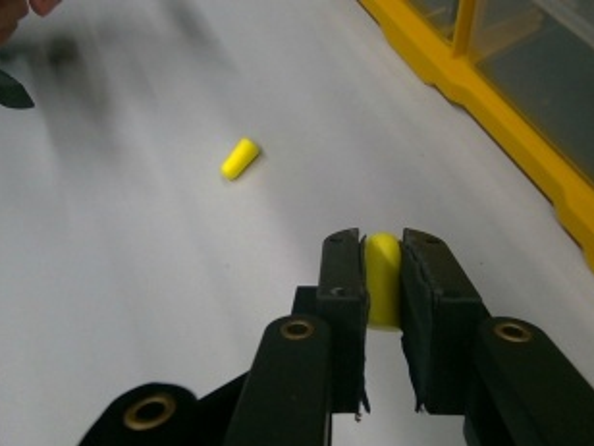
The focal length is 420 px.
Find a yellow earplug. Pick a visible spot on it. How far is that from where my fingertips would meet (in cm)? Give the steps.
Where the fingertips would meet: at (372, 256), depth ≈ 11.2 cm
Yellow earplug: at (384, 280), depth ≈ 9.1 cm
Forward = object depth − fingertip depth = 9.1 − 11.2 = -2.1 cm
Right of the fingertips ≈ 0.1 cm
Down from the fingertips ≈ 0.4 cm
Straight-line distance = √(forward² + right² + down²) = √((-2.1)² + 0.1² + 0.4²) = 2.1 cm
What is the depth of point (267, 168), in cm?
25.0
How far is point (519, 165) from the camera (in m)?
0.233
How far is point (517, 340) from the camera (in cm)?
6.4
